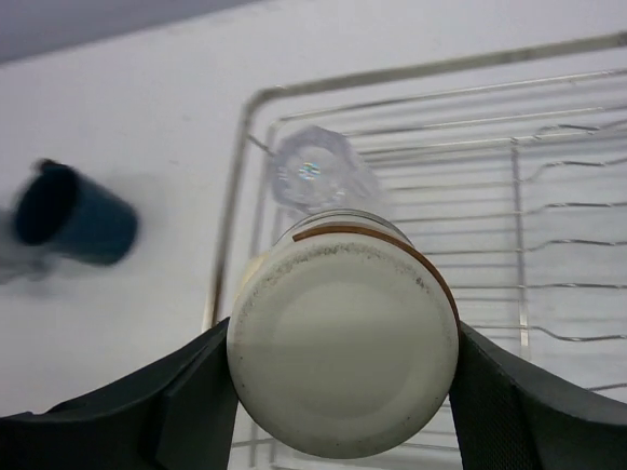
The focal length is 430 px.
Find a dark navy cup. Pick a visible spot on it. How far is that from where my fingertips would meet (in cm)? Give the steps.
Where the fingertips would meet: pixel (342, 317), depth ≈ 14.9 cm
Dark navy cup: pixel (106, 226), depth ≈ 43.0 cm
Forward = object depth - fingertip depth = 43.0 - 14.9 = 28.1 cm
Right of the fingertips ≈ -24.4 cm
Down from the fingertips ≈ -5.8 cm
Distance = sqrt(forward^2 + right^2 + down^2) = sqrt(28.1^2 + (-24.4)^2 + (-5.8)^2) = 37.7 cm
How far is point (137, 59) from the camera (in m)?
0.57
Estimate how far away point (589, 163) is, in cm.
35.7
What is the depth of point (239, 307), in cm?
11.3
